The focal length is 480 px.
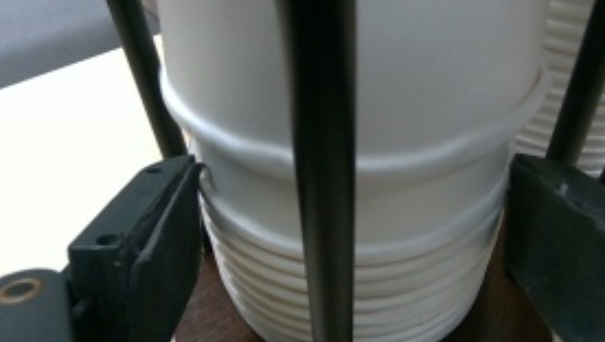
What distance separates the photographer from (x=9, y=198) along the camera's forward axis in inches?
7.15

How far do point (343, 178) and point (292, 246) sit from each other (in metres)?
0.04

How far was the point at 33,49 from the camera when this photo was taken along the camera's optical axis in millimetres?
1693

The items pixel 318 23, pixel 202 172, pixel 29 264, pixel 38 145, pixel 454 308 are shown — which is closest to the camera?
pixel 318 23

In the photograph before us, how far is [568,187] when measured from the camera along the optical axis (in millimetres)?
78

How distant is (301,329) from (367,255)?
0.96 inches

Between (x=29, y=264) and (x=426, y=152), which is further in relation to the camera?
(x=29, y=264)

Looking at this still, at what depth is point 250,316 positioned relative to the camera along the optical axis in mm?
117

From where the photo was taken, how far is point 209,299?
12.9 centimetres

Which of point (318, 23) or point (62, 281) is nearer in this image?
point (318, 23)

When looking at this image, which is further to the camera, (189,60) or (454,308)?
(454,308)

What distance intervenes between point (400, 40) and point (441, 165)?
0.02 metres

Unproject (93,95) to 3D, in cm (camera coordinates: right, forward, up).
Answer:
(-10.1, 23.1, 3.7)

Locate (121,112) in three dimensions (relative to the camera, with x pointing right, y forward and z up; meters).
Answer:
(-0.083, 0.219, 0.027)

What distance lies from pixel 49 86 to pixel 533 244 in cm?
23.6

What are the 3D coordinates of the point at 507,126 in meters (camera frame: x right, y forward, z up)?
(0.030, 0.068, 0.007)

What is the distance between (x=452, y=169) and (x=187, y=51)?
4.1cm

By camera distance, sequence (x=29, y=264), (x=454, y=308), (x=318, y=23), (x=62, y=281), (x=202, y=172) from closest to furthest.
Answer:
1. (x=318, y=23)
2. (x=62, y=281)
3. (x=202, y=172)
4. (x=454, y=308)
5. (x=29, y=264)

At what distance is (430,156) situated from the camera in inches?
2.54

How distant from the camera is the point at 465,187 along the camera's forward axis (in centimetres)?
7.3

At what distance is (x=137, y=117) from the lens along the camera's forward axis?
0.706ft

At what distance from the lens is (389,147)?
0.06 m

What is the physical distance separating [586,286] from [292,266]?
0.05 meters
